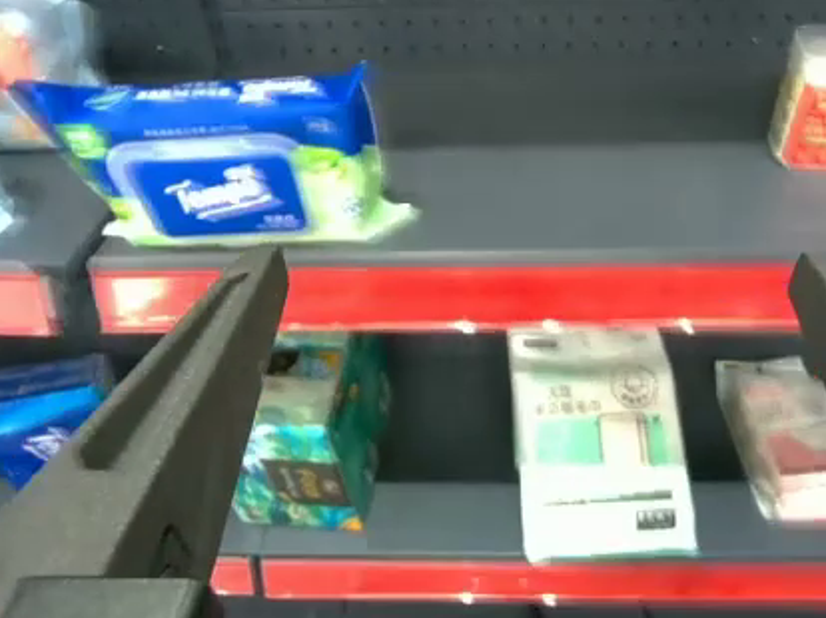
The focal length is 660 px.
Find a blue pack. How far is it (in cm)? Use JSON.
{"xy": [226, 162], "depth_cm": 38.8}
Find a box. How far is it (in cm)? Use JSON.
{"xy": [607, 503], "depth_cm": 68.2}
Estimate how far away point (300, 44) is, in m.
0.657
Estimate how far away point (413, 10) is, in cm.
63.4
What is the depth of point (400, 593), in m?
0.737
